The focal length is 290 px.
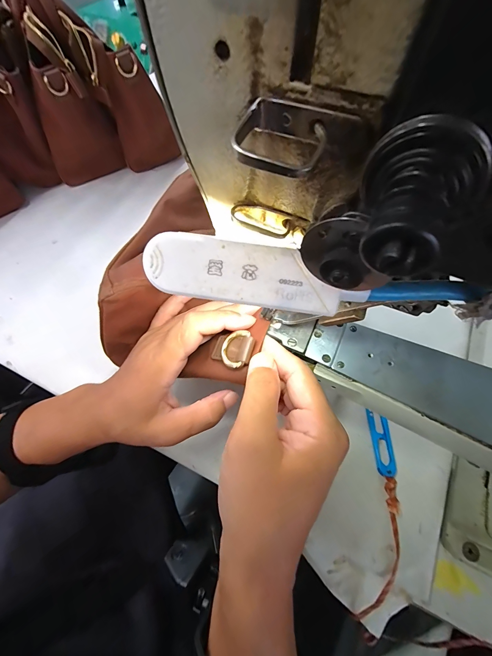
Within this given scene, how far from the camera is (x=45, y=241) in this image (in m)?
0.454

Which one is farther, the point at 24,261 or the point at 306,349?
the point at 24,261

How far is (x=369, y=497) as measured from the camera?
28.6cm

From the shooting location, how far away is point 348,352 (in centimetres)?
21.9

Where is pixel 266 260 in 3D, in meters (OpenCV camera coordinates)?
(0.008, -0.025, 0.105)

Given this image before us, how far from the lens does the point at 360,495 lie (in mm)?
290

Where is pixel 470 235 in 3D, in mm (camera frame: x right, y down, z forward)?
(53, -22, 67)

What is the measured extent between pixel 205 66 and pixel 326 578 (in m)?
0.386

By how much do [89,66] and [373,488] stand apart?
0.646m

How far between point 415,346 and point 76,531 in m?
0.454

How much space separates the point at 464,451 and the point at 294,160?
0.233 metres

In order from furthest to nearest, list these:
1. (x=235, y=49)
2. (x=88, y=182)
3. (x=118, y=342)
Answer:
(x=88, y=182) → (x=118, y=342) → (x=235, y=49)

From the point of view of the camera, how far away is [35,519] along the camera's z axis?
0.378 m

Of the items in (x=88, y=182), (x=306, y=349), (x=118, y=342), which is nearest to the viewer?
(x=306, y=349)

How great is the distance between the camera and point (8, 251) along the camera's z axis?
44.6 cm

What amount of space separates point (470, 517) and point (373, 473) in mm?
85

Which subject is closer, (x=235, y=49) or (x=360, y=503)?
(x=235, y=49)

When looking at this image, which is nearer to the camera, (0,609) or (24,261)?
(0,609)

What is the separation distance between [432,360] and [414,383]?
0.025 m

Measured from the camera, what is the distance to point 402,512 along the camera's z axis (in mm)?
281

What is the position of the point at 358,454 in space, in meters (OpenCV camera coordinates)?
(0.122, 0.138, 0.311)

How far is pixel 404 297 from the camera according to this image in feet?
0.364

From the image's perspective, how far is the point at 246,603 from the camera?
0.482 ft
